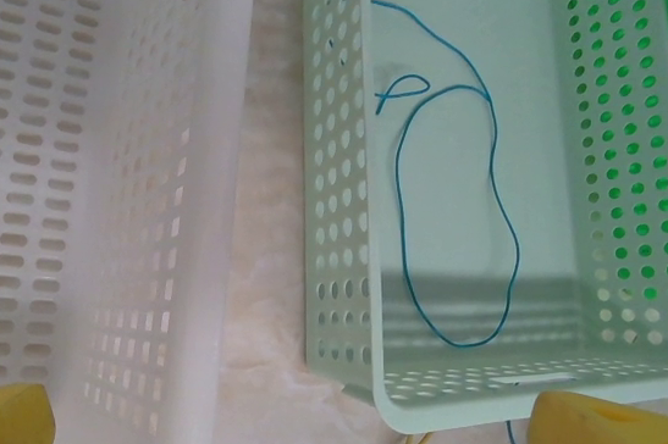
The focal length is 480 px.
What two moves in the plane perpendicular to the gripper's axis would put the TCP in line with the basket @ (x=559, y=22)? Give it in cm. 22.1 right; 5.9 up
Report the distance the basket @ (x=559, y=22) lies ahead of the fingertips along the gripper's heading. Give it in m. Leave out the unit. 0.362
